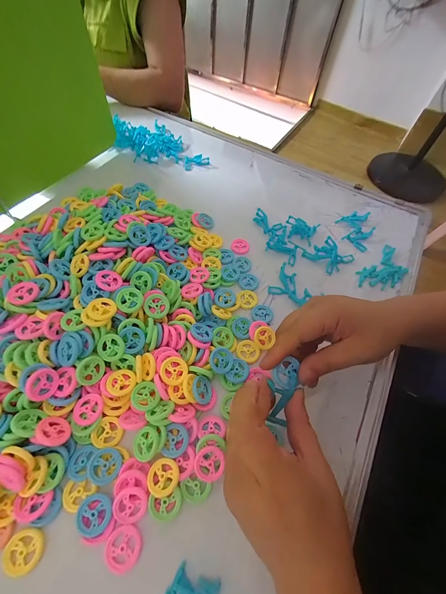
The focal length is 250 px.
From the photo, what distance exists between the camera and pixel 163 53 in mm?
602

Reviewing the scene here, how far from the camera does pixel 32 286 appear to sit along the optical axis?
280 mm

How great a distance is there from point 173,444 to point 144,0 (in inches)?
33.56

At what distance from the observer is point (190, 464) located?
239 mm

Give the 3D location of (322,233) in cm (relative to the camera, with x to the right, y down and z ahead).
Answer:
(17.5, -11.2, 43.5)

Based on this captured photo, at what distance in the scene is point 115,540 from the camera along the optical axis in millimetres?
214

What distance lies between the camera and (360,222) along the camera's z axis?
0.46 m

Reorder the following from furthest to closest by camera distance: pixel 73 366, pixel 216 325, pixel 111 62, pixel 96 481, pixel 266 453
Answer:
pixel 111 62 > pixel 216 325 > pixel 73 366 > pixel 96 481 > pixel 266 453

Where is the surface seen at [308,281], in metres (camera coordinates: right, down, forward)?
(0.131, -0.023, 0.380)

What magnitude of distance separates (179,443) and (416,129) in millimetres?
1968

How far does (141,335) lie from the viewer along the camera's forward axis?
0.941 ft

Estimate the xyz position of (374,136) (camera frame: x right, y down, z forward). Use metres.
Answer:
(1.029, -1.094, 1.682)

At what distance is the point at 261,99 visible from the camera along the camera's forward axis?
1.97 m

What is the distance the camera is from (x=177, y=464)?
0.778 ft

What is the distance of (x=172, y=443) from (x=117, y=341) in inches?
4.70

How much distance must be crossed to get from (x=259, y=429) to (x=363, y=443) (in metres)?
0.19

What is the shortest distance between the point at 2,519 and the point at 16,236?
1.165 ft

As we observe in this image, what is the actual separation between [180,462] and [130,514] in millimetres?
57

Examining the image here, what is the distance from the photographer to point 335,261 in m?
0.40

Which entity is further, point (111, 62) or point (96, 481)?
point (111, 62)

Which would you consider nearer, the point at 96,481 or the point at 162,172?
the point at 96,481

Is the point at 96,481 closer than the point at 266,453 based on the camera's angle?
No

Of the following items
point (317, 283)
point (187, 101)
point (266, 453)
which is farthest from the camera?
point (187, 101)
